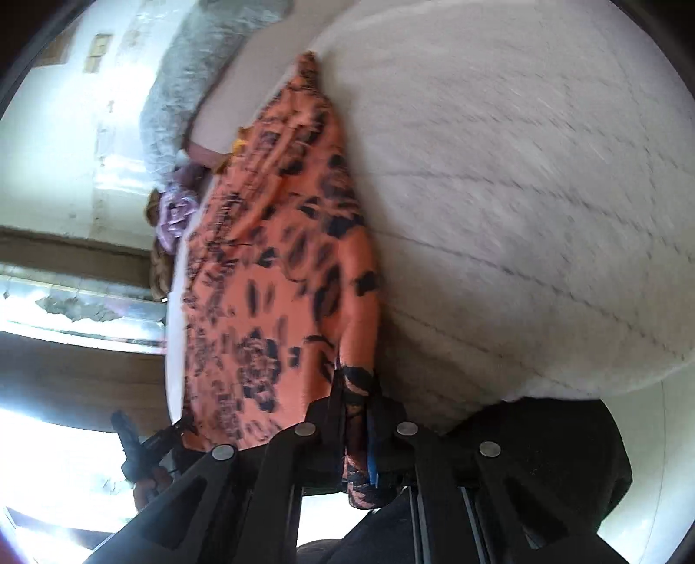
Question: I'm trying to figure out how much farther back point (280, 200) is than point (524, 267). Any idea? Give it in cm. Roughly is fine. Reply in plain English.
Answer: Along the optical axis, point (280, 200) is offset behind point (524, 267) by 13 cm.

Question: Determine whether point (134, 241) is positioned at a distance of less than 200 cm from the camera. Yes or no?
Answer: yes

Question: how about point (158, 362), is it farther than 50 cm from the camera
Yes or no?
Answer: yes

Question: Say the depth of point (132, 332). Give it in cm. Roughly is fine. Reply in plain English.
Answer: Point (132, 332) appears at a camera distance of 106 cm.

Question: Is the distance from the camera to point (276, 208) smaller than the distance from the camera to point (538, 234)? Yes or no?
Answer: no

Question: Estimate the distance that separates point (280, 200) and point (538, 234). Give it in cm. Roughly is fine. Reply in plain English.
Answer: Measured in 3D, the distance from point (280, 200) to point (538, 234) is 20 cm.

